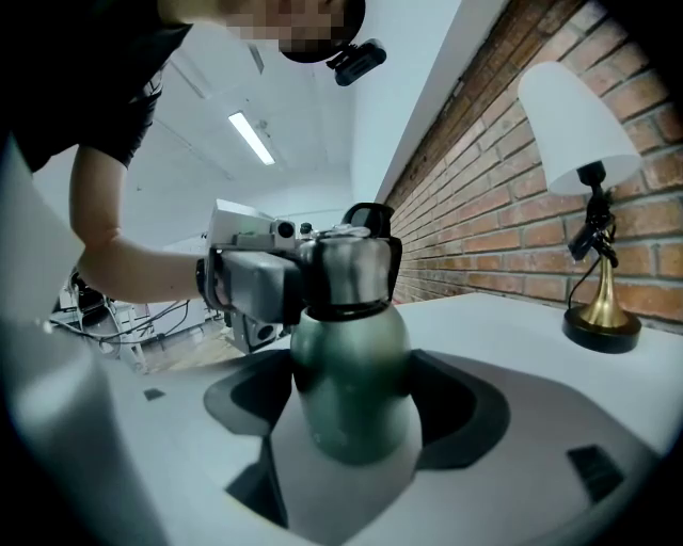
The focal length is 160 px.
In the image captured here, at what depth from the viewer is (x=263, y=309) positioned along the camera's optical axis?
0.061m

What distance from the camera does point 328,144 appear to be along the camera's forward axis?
2.623m

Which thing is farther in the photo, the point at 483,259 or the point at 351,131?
the point at 351,131

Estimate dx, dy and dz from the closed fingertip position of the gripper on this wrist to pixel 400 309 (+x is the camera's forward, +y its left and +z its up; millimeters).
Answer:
(317, -152, -55)

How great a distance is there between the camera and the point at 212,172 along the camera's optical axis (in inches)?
110.60

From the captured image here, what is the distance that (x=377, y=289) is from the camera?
0.086 m

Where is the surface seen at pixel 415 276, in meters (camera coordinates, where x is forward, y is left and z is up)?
(1.032, -0.454, -0.042)

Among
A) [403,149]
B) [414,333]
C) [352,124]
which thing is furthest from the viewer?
[352,124]

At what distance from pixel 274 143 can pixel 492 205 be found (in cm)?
349.9

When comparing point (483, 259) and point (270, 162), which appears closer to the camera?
point (483, 259)

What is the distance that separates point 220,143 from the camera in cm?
208.5

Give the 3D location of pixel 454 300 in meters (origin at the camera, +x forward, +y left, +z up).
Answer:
(0.433, -0.321, -0.090)

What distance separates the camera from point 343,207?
3.498m

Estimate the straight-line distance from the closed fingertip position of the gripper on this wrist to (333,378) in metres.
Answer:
0.031

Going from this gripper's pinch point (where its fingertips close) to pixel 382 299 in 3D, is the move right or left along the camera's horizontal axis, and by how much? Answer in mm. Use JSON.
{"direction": "right", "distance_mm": 27}

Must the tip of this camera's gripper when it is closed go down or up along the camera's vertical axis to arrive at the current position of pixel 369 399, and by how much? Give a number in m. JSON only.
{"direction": "down", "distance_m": 0.019}

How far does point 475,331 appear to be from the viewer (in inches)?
9.15

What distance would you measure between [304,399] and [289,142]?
11.827ft

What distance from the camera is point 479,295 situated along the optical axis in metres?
0.423

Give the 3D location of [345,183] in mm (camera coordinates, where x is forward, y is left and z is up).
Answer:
(3453, 64, 2002)

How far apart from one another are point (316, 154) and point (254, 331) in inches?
148.26

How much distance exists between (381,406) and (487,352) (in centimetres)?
19.9

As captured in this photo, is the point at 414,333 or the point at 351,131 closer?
the point at 414,333

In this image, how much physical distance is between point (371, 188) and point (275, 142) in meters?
2.467

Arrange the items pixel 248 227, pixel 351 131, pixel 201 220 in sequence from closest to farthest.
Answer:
pixel 248 227, pixel 351 131, pixel 201 220

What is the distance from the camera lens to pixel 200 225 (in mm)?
3278

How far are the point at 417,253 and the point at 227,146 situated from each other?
3.812 m
